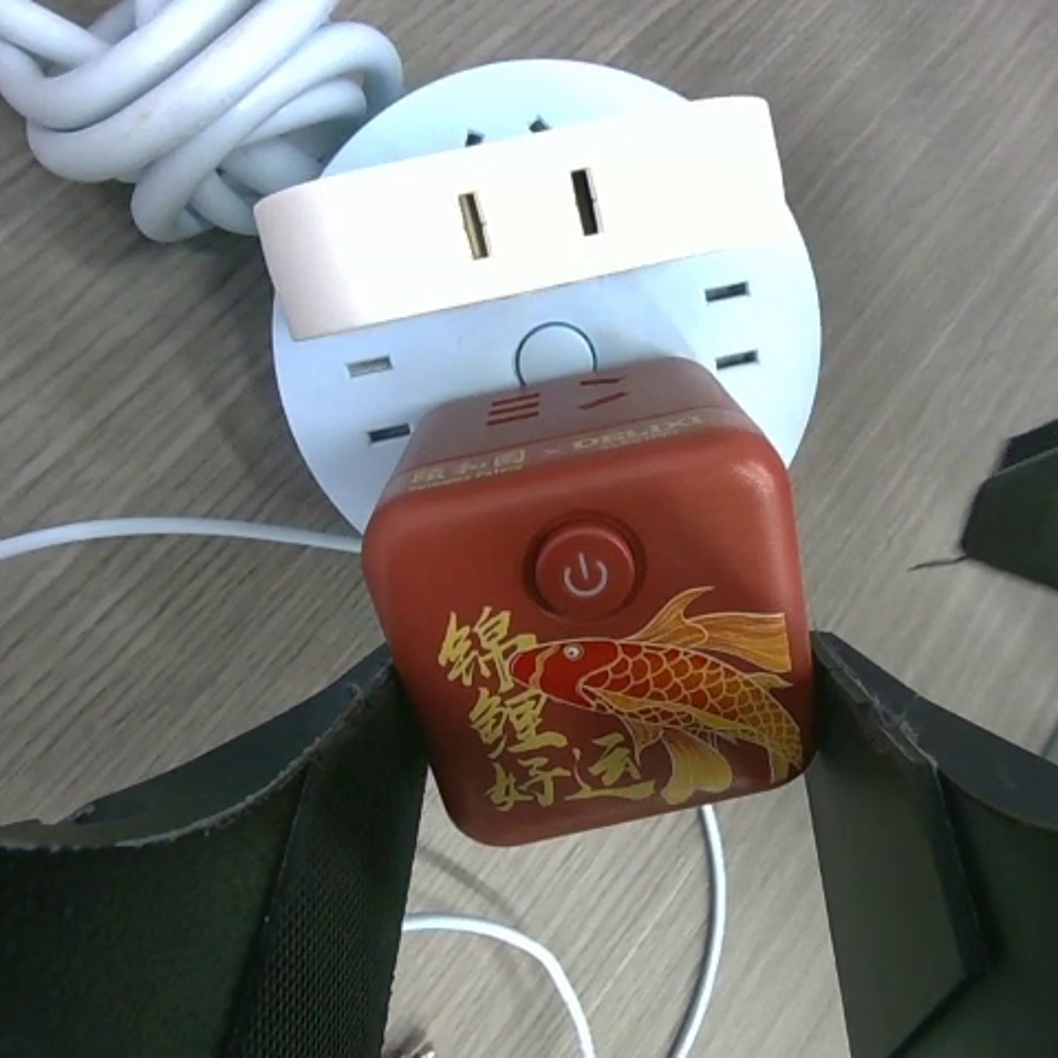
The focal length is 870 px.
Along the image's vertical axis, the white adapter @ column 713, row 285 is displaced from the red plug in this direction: up.
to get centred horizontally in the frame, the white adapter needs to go left.
